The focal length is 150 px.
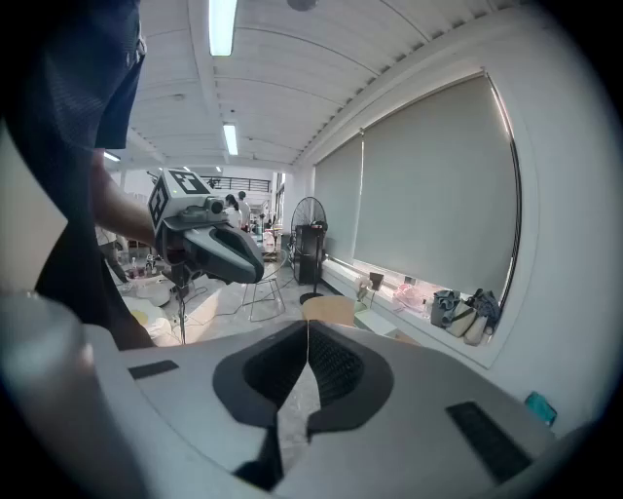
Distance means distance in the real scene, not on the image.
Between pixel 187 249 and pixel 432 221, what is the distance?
1655 mm

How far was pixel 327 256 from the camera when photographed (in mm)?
2932

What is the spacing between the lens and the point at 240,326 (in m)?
1.36

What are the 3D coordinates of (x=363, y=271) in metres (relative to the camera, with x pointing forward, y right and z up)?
(2.048, 0.768, -0.349)

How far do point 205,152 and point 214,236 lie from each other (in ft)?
14.31

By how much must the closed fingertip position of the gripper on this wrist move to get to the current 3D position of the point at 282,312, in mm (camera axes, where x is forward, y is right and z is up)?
(1599, -338, -747)

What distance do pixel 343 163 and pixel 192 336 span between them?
10.349ft

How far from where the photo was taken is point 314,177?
3366 millimetres

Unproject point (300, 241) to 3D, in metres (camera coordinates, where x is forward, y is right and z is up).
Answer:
(2.426, -0.174, 0.104)

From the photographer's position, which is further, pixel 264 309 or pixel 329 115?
pixel 329 115

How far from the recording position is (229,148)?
93.97 inches

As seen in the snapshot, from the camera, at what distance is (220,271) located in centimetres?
15.5

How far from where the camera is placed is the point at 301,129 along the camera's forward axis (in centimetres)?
236.8

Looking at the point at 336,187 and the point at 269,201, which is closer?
the point at 336,187

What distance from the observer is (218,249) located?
15.6cm

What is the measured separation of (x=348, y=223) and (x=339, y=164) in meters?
1.16

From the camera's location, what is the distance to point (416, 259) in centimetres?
130.2

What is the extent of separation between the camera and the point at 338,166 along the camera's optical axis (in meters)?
2.47

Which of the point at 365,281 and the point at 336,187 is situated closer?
the point at 365,281

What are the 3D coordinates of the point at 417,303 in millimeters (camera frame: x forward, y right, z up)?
(1211, 1049, -554)

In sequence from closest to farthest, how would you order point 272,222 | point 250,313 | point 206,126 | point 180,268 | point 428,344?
point 180,268 < point 428,344 < point 250,313 < point 206,126 < point 272,222

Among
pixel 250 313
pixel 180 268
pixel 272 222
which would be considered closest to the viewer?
pixel 180 268

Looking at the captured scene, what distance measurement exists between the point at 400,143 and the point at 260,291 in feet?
9.05

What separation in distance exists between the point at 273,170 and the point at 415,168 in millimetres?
3627

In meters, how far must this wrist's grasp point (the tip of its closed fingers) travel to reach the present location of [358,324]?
0.91

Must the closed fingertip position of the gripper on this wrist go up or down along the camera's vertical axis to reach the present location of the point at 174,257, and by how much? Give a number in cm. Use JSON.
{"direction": "up", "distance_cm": 3.9}

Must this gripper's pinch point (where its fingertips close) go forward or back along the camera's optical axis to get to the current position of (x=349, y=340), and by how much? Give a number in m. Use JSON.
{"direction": "back", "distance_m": 0.030}
